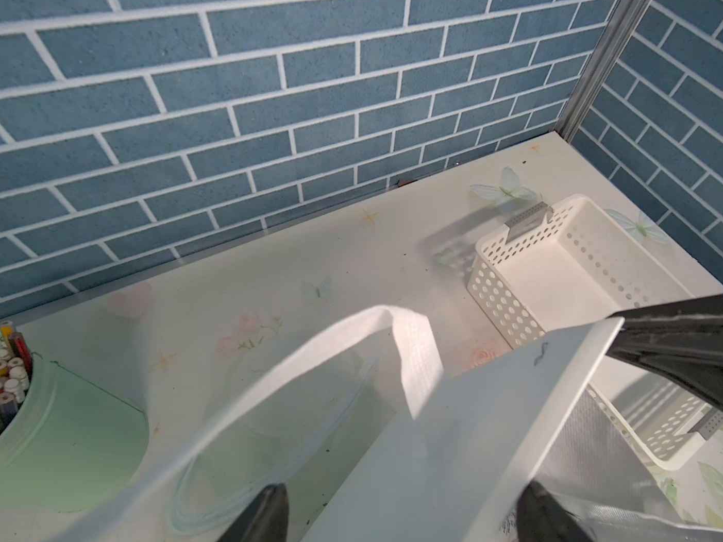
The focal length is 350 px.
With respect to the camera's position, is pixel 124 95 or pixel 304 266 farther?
pixel 304 266

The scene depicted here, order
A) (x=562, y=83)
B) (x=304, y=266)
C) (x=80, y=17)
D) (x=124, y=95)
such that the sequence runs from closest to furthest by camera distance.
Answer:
1. (x=80, y=17)
2. (x=124, y=95)
3. (x=304, y=266)
4. (x=562, y=83)

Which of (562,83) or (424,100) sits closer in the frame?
(424,100)

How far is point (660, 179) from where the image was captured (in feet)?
1.950

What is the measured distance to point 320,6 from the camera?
0.371m

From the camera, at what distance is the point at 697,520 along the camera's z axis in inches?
13.41

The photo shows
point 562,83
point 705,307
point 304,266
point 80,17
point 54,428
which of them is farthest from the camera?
point 562,83

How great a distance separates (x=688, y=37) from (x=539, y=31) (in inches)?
9.38

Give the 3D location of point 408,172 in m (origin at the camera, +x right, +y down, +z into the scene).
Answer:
(0.086, -0.160, 0.617)

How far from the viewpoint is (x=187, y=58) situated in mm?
352

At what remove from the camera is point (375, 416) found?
396 mm

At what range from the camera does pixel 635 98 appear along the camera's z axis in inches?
23.37

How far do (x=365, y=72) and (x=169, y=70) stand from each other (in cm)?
21.0

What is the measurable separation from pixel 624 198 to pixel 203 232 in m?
0.717

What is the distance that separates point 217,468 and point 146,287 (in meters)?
0.246

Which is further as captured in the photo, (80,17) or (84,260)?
(84,260)

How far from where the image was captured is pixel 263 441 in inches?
15.09

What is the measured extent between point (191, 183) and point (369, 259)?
238mm

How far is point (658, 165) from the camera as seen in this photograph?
59.0 centimetres

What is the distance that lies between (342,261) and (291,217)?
113mm

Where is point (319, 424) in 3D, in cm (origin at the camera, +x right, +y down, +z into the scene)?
(-4.5, 16.4, 39.1)

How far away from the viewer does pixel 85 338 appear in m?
0.452

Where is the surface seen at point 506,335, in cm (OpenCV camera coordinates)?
(19.6, 8.2, 44.2)
